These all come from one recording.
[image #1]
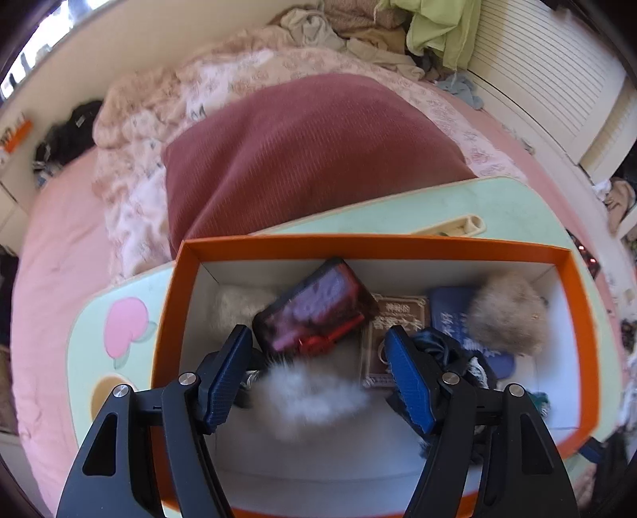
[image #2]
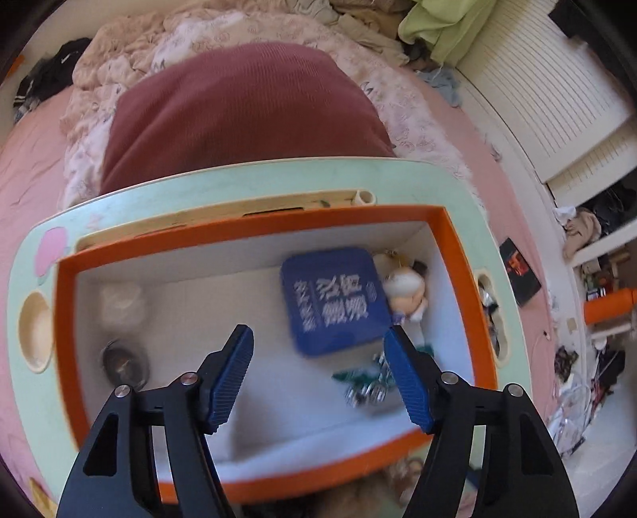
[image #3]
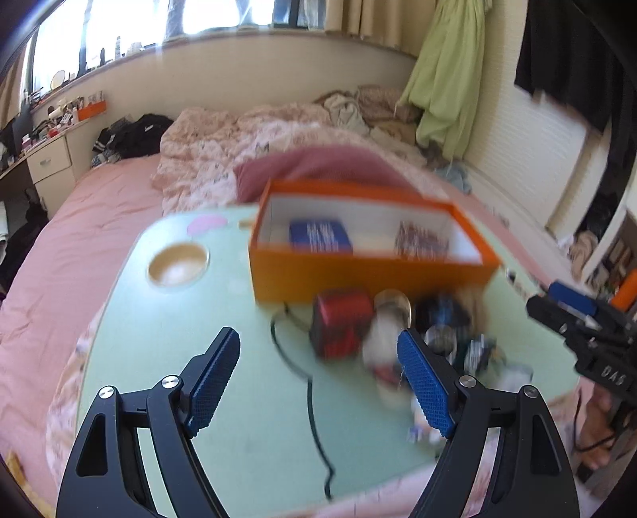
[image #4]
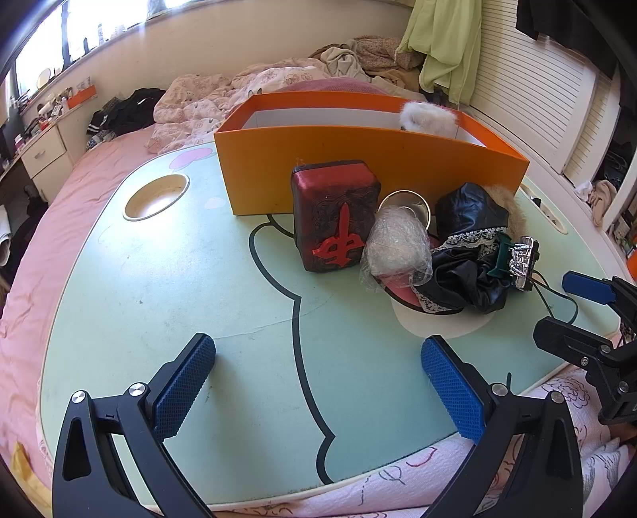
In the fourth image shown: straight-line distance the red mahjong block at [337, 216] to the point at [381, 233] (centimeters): 2.8
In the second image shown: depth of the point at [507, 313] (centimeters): 19.4
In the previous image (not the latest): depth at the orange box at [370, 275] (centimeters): 19.0
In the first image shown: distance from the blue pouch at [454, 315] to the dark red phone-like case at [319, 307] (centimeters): 7.7
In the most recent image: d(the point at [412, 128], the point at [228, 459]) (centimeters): 26.3
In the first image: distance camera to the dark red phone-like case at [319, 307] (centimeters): 10.9
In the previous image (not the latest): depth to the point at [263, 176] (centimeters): 41.4
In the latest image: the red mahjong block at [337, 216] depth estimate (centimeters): 11.0
